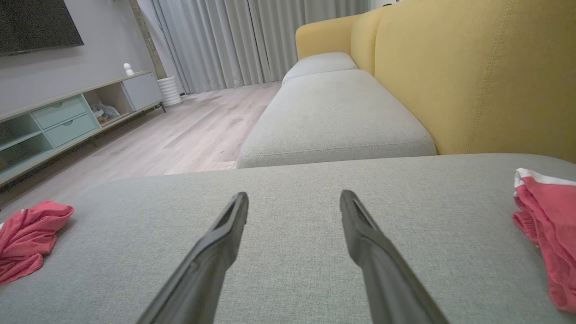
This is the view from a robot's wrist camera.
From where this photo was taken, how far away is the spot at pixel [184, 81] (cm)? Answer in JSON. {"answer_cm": 386.5}
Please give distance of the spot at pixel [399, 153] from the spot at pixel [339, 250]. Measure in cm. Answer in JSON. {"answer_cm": 41.1}
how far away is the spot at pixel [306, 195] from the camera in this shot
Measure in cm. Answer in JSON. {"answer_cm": 36.5}
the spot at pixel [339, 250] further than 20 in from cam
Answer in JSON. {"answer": false}
